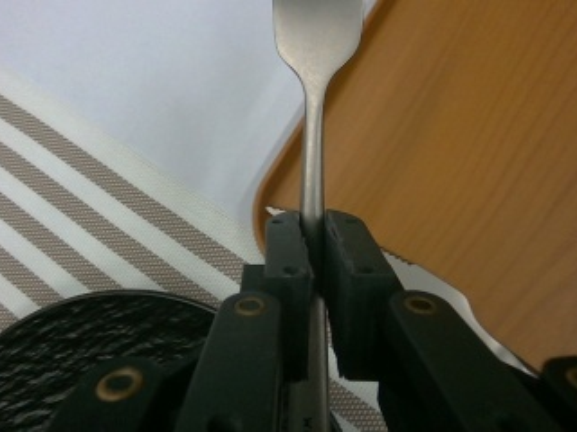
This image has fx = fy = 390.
**Question:** How far apart are the spot at pixel [159, 166] and the spot at pixel [155, 123] in real space, point to point? Answer in a sentence.
**Answer:** It's about 2.5 cm.

**Question:** Judging from the image, how far is the spot at pixel [408, 150] from the spot at pixel [538, 63]? Tell me briefly.
**Answer:** Around 7.7 cm, point to point.

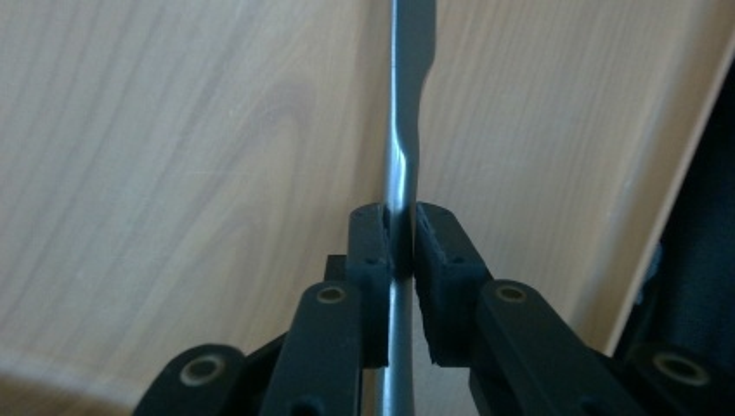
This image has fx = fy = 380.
**Question:** How far apart are the spot at pixel [39, 170] and the spot at pixel [7, 262] in real space, point to point? Answer in a sentence.
**Answer:** It's about 2.7 cm.

**Question:** Judging from the image, how far is the spot at pixel [527, 201] from the spot at pixel [656, 207]? Tell me briefly.
**Answer:** Around 4.7 cm, point to point.

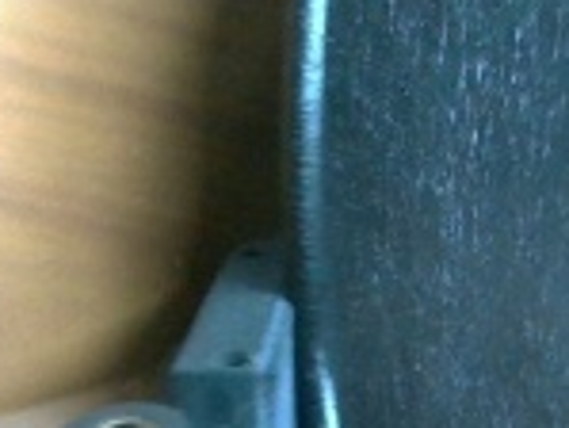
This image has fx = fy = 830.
**Question:** How far apart are the spot at pixel [135, 124] and the spot at pixel [437, 406] in real space, point to point? Answer in a sentence.
**Answer:** It's about 6.7 cm.

**Question:** Judging from the image, how far is the spot at pixel [93, 200] from the spot at pixel [528, 143]? Tell me briefly.
**Answer:** Around 11.4 cm, point to point.

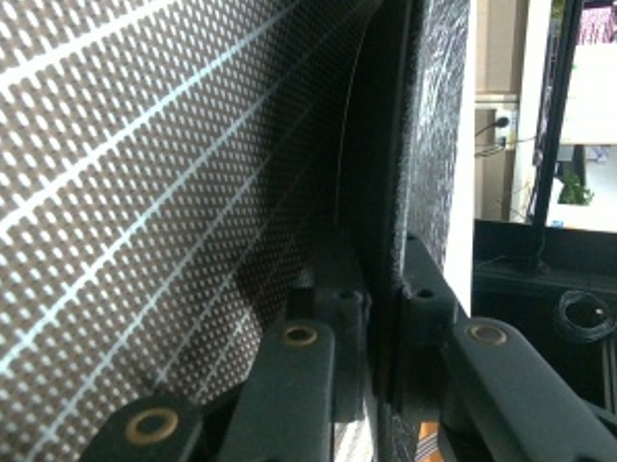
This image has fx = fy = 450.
**Question:** How far apart are the spot at pixel [147, 7] and the spot at pixel [378, 95] in real space, point to point? Answer in a sentence.
**Answer:** It's about 4.5 cm.

**Question:** Judging from the image, how far is the spot at pixel [393, 254] from the spot at pixel [572, 44]? Tell me briefly.
**Answer:** Around 126.6 cm, point to point.

